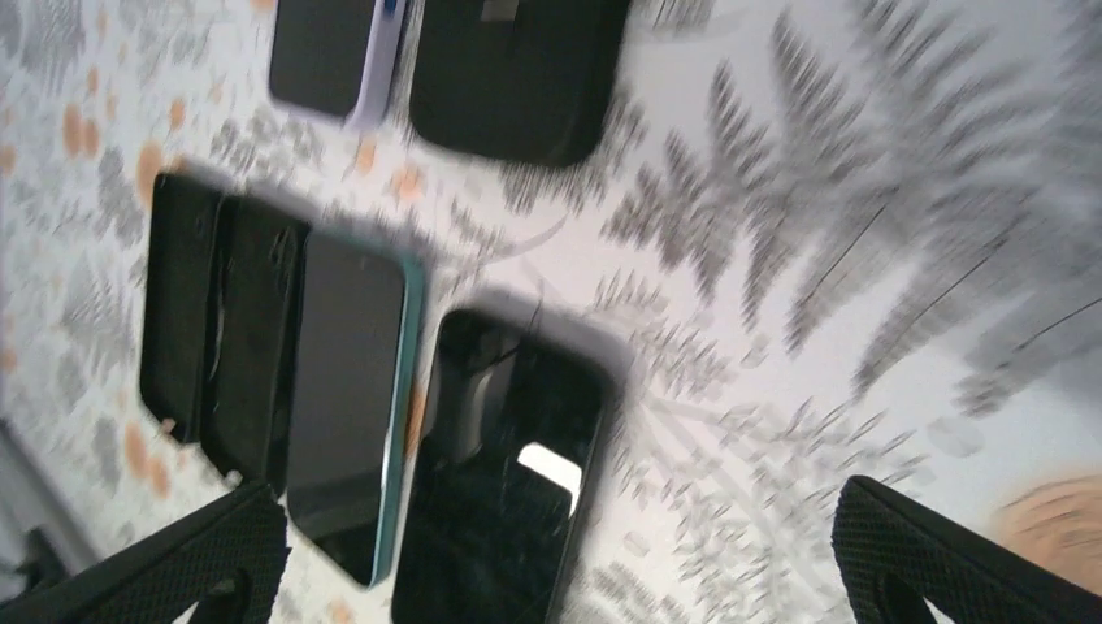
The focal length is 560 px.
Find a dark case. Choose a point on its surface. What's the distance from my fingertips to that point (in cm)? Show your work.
Where the fingertips would meet: pixel (564, 515), depth ≈ 9.5 cm
Dark case: pixel (224, 280), depth ≈ 29.4 cm
Ahead = object depth - fingertip depth = 29.4 - 9.5 = 19.9 cm
Right of the fingertips ≈ -17.7 cm
Down from the fingertips ≈ -5.3 cm
Straight-line distance = √(ahead² + right² + down²) = √(19.9² + (-17.7)² + (-5.3)²) = 27.2 cm
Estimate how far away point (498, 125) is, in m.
0.177
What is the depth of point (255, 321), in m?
0.279
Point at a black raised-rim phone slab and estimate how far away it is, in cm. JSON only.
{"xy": [521, 395], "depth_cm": 18.2}
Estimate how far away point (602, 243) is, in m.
0.170
